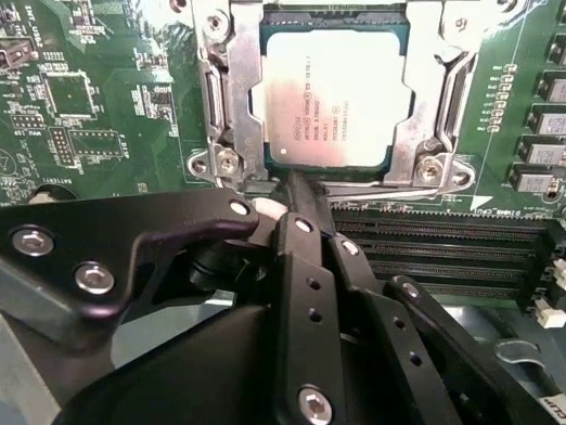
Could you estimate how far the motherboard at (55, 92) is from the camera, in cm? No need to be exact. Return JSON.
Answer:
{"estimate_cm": 15}
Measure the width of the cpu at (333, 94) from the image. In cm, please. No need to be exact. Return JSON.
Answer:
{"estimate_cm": 5}
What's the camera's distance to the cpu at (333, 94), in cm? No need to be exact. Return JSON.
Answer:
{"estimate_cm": 13}
